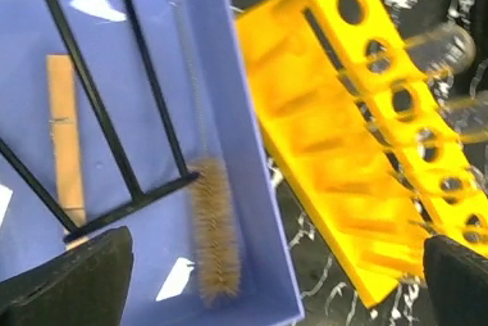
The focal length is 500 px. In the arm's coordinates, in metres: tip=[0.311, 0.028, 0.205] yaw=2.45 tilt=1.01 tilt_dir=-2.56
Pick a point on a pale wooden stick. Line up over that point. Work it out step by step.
Pale wooden stick: pixel (60, 71)
Where the gripper would land: (156, 228)
Offset right in the picture ≈ -0.061 m
Offset up in the picture ≈ 0.091 m
Picture right, in the arm's axes = (cos(yaw), sin(yaw)) = (cos(2.45), sin(2.45)) = (-0.770, 0.638)
Picture up, in the arm's axes = (-sin(yaw), cos(yaw)) = (-0.638, -0.770)
Move = offset right · picture right + offset up · picture up = -0.061 · (-0.770, 0.638) + 0.091 · (-0.638, -0.770) = (-0.011, -0.109) m
New position = tip + move = (0.311, 0.028) + (-0.011, -0.109) = (0.300, -0.081) m
Length of the move = √((-0.011)² + (-0.109)²) = 0.110 m
Already lined up (within 0.02 m)? 0.110 ≥ 0.02, so no
